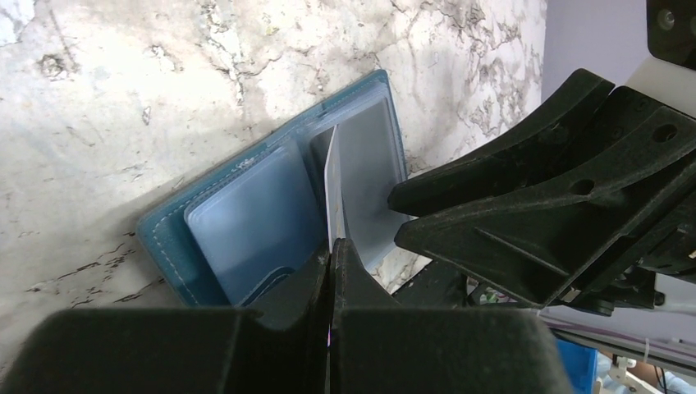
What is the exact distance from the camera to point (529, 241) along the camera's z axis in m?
0.17

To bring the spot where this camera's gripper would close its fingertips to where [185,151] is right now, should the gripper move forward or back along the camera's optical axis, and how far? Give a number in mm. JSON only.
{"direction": "back", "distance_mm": 25}

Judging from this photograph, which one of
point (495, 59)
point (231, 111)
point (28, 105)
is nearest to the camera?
point (28, 105)

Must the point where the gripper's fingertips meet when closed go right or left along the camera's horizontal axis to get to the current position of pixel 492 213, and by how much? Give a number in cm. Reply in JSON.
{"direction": "right", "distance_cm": 7.0}

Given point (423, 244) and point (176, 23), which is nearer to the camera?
point (176, 23)

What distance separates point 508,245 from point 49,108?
17.9cm

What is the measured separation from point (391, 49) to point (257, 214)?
5.63 inches

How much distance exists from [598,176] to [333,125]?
114 mm

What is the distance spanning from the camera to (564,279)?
0.17 m

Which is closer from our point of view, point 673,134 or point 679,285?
point 673,134

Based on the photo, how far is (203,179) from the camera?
0.13 meters

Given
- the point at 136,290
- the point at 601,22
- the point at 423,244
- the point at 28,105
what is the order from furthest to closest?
the point at 601,22 → the point at 423,244 → the point at 136,290 → the point at 28,105

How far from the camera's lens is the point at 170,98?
0.12 meters

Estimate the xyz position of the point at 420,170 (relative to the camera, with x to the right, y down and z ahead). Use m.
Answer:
(0.052, -0.024, 0.269)

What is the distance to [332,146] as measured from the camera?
0.16m

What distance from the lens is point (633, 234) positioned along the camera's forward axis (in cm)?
15.7

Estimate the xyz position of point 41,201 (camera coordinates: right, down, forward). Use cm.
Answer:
(-8.3, 0.0, 9.5)

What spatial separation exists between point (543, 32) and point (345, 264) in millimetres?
609

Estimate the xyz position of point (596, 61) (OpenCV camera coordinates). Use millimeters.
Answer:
(382, -218, 549)

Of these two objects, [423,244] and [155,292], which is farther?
[423,244]

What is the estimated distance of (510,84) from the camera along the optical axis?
1.417 feet

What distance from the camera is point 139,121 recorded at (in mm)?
112

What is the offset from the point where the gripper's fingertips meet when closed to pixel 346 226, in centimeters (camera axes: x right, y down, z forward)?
(0.5, -0.6, 3.5)

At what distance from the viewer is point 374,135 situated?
0.620ft

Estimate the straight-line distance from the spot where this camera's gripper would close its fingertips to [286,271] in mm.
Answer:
24

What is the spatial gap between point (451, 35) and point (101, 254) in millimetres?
282
